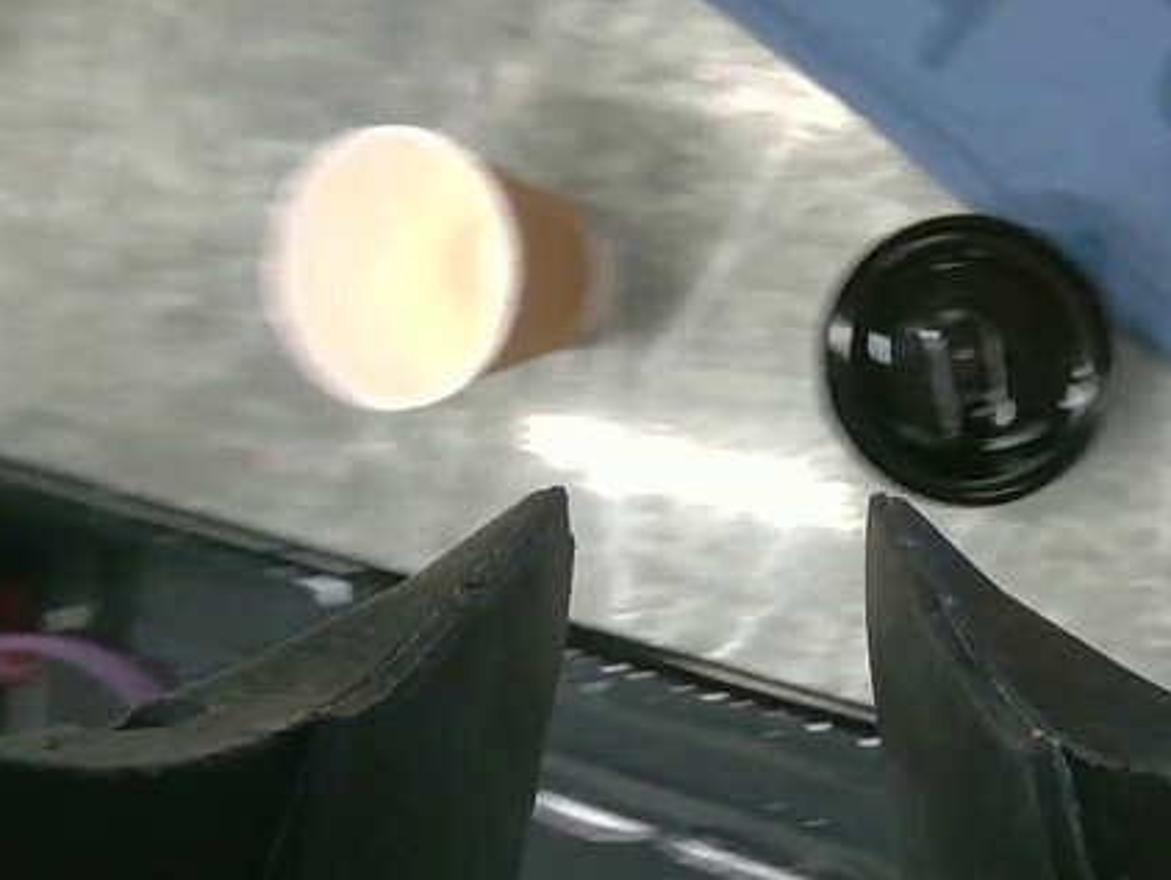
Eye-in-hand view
Query: Horizontally speaking, is the black lid near 967,345 between the coffee near 425,270 and the right edge of the image?
[A] yes
[B] no
Result: A
Query: Split the photo with one vertical cut so the black lid near 967,345 and the coffee near 425,270 land in different parts: is the coffee near 425,270 in the left or right part?
[A] right
[B] left
Result: B
